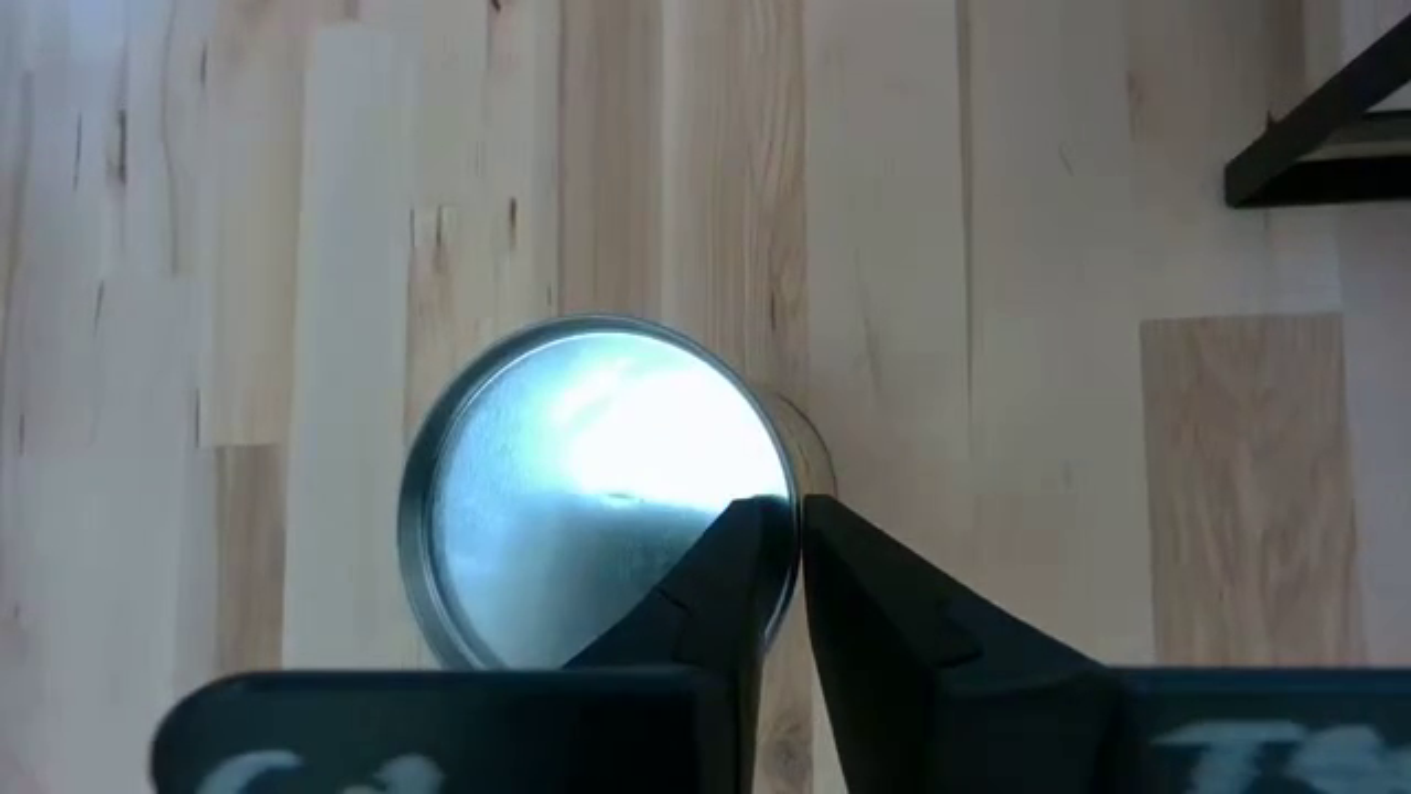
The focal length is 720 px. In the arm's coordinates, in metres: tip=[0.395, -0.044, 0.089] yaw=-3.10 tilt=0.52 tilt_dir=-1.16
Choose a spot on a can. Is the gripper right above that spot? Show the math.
Can: pixel (596, 437)
Going straight down, the gripper lands at: (819, 514)
Offset right in the image ≈ -0.029 m
Offset up in the image ≈ 0.014 m
Image right, in the arm's axes = (cos(yaw), sin(yaw)) = (cos(-3.10), sin(-3.10)) = (-0.999, -0.042)
Image up, in the arm's axes = (-sin(yaw), cos(yaw)) = (0.042, -0.999)
Move = offset right × image right + offset up × image up = -0.029 × (-0.999, -0.042) + 0.014 × (0.042, -0.999) = (0.030, -0.013) m
Target = tip + move = (0.395, -0.044) + (0.030, -0.013) = (0.425, -0.057) m
Length of the move = √(0.030² + (-0.013)²) = 0.033 m
Lined up (within 0.02 m)? 0.033 ≥ 0.02, so no
